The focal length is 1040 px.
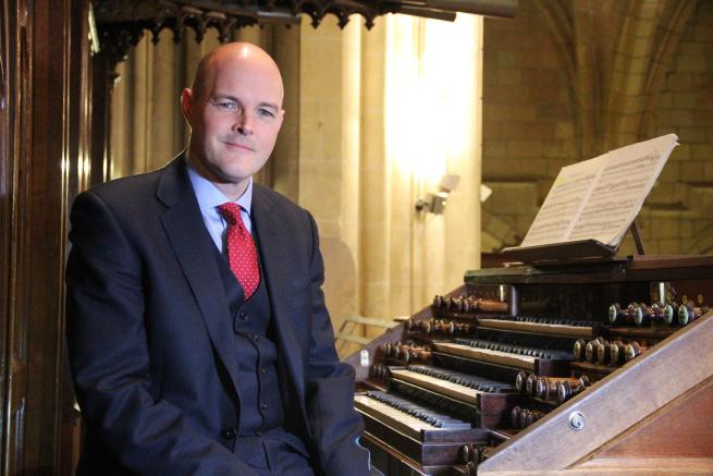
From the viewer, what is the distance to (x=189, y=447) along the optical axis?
6.90 ft

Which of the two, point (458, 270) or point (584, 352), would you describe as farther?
point (458, 270)

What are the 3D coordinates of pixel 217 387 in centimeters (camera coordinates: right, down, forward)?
(-30, 32, 223)

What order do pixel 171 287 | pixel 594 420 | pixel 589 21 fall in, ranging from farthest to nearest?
pixel 589 21
pixel 594 420
pixel 171 287

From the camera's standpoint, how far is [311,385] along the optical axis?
247cm

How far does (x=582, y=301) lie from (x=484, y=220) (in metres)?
13.5

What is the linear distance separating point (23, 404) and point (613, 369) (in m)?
1.96

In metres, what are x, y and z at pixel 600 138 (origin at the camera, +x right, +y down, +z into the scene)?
(4.03, -1.64, 17.12)

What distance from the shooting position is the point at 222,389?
7.36 feet

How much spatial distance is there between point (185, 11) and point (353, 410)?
3091 millimetres

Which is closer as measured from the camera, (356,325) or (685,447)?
(685,447)

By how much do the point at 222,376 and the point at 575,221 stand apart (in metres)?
2.26

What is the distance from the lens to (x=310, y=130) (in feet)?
28.3

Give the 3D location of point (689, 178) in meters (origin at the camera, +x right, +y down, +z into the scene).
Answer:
(5.69, -1.02, 17.70)

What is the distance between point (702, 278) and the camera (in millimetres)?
3186

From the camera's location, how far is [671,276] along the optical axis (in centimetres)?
333

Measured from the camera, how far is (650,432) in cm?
291

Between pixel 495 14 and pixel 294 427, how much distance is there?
309 centimetres

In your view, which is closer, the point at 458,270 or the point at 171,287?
the point at 171,287

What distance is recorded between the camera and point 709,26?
17.5m

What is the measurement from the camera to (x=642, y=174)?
3842 mm

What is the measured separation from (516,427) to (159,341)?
1.62 m

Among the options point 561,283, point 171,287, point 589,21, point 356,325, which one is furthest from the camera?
point 589,21
